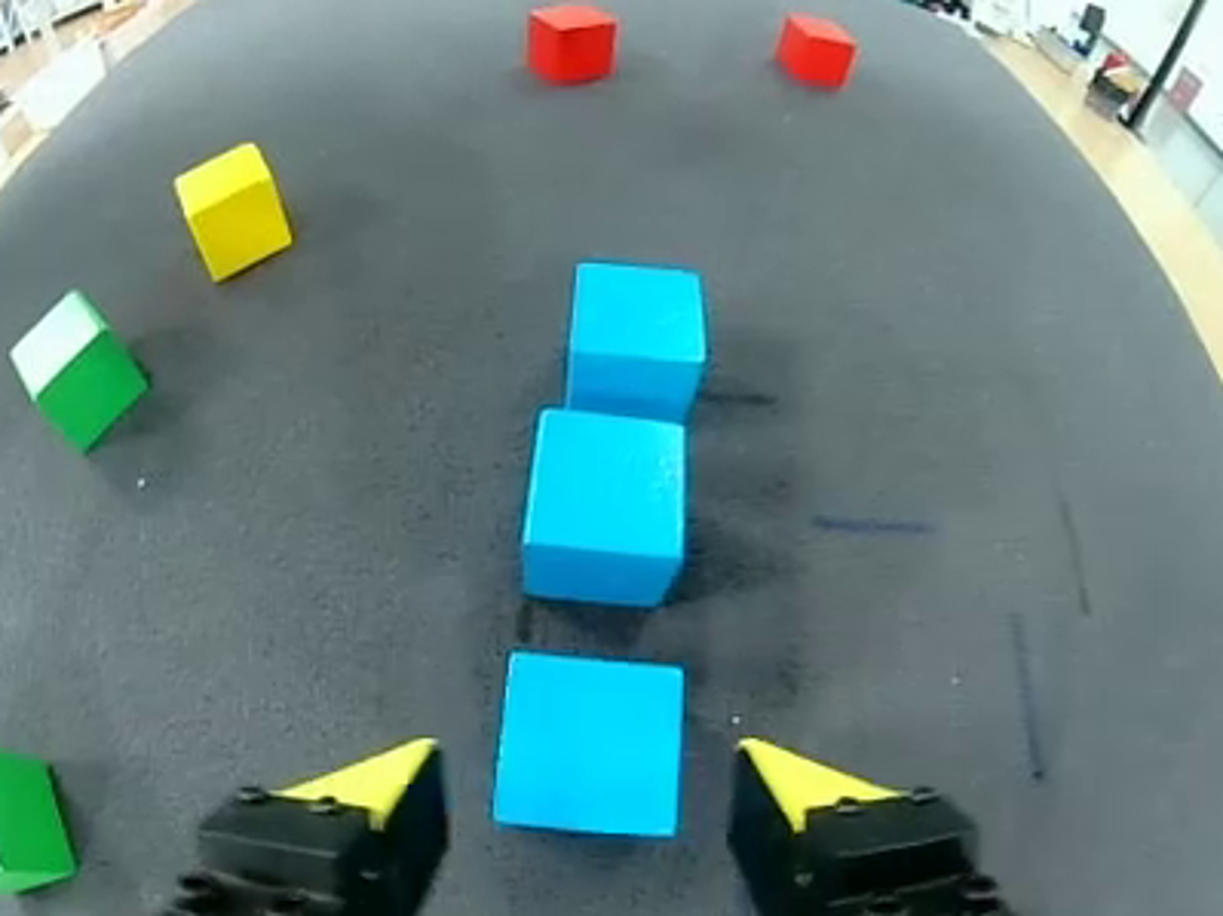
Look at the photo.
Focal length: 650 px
[INFO] the blue cube @ (586, 755) physical width: 2.9 centimetres
[INFO] sensor-to-blue cube @ (586, 755) distance: 10.1 centimetres
[INFO] depth order the red cube @ (574, 35) vs the green cube @ (78, 369) - farther: The red cube
[INFO] straight-line distance the green cube @ (78, 369) to the yellow cube @ (234, 209): 7.0 centimetres
